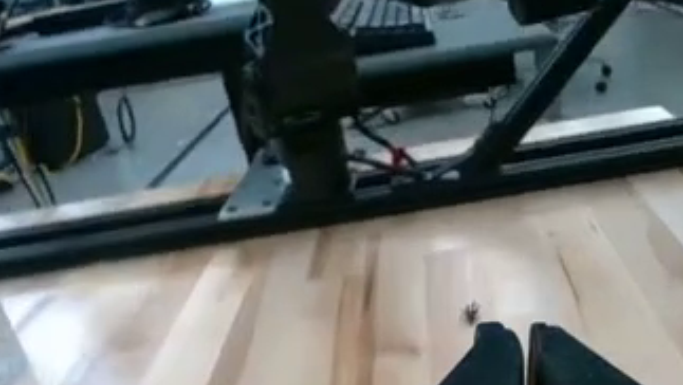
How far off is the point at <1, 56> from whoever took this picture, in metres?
0.945 m

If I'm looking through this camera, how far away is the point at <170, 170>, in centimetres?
377.8 cm

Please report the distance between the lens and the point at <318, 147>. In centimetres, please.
58.9 cm

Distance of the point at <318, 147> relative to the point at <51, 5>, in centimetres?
69.1 cm

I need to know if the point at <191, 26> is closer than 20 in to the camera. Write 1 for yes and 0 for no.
0

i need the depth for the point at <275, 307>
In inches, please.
19.0 in

